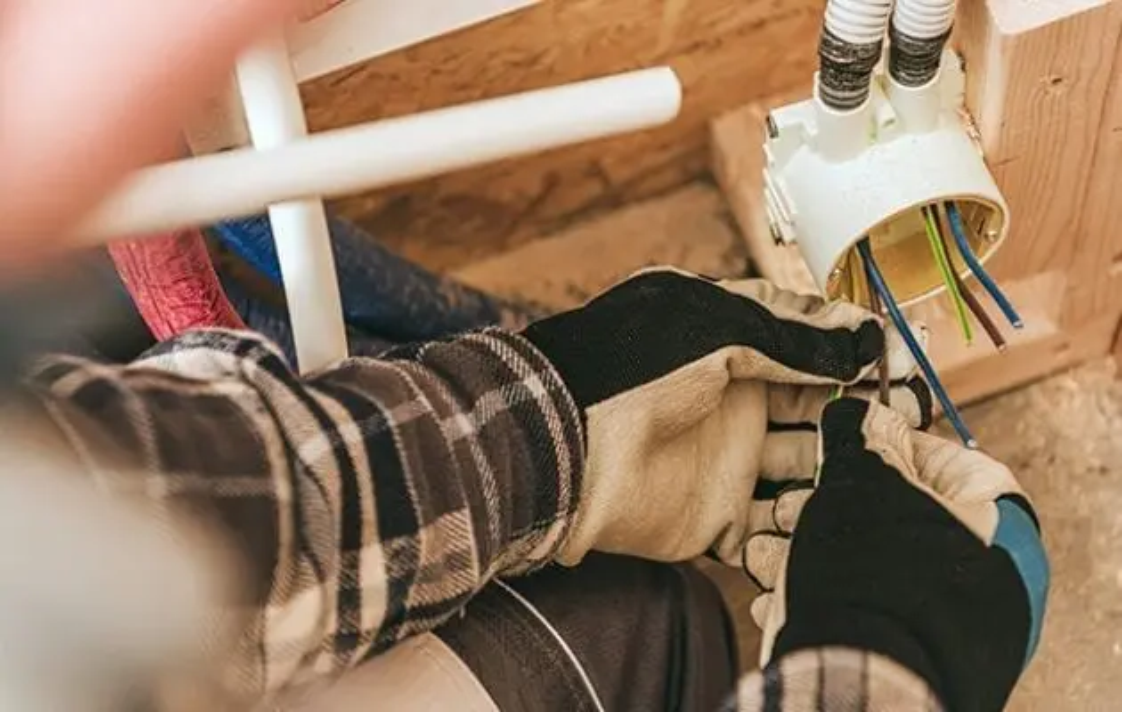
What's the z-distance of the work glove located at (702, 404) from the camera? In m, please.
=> 1.176 metres
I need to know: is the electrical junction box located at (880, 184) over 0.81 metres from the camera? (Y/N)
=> Y
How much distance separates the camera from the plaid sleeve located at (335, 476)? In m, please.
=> 1.051 metres
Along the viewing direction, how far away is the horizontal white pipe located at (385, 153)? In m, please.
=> 1.054 metres
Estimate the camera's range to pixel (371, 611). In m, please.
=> 1.069 metres
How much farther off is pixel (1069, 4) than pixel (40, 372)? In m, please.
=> 0.177 metres
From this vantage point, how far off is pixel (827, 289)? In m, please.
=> 1.263 metres
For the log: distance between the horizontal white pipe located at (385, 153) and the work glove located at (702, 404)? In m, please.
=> 0.210 metres
